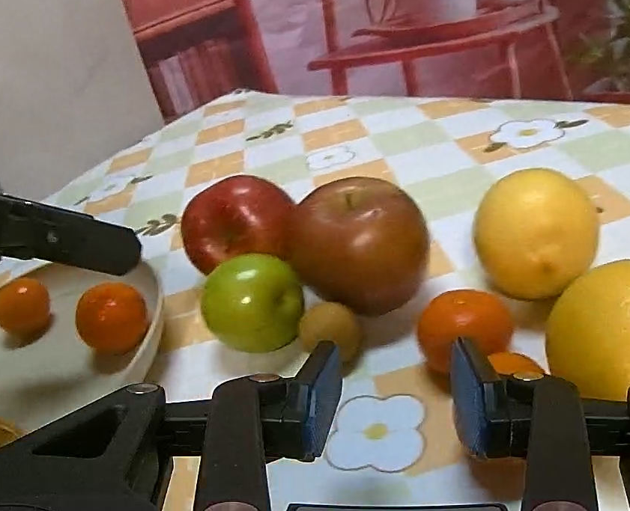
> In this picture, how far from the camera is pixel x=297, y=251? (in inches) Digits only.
10.0
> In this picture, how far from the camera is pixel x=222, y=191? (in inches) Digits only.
11.5
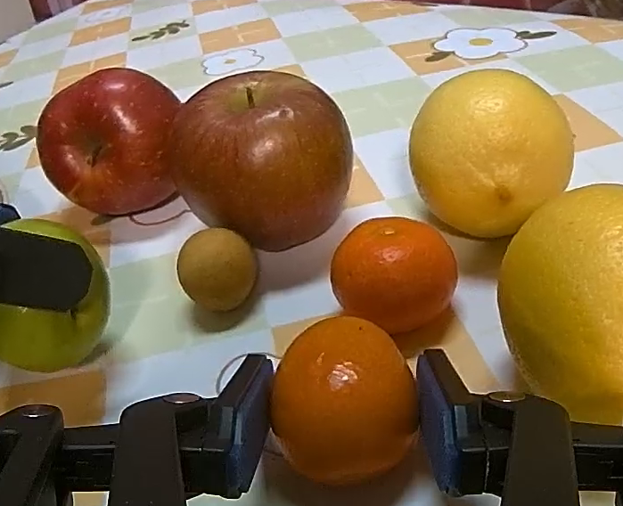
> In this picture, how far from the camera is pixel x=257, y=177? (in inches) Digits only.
8.3
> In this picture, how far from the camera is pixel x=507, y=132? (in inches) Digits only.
7.7
